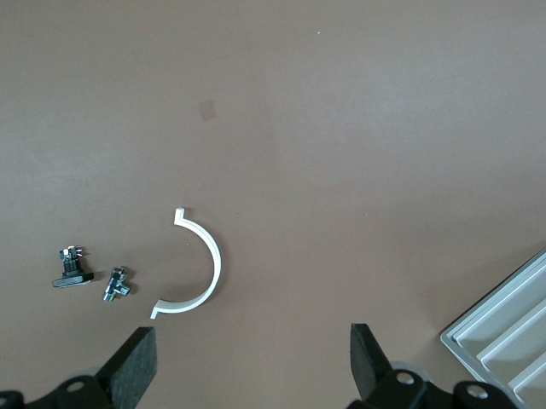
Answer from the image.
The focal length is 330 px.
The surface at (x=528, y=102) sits 541 mm from the camera.
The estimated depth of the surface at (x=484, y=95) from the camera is 538 mm.
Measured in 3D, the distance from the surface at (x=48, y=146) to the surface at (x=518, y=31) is 784 mm.
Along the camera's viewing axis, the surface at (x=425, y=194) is 556 mm out.
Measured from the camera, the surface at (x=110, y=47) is 519 mm away.
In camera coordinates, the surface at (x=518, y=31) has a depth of 527 mm.
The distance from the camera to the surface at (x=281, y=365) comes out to 589 mm.
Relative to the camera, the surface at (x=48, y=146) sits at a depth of 536 mm.
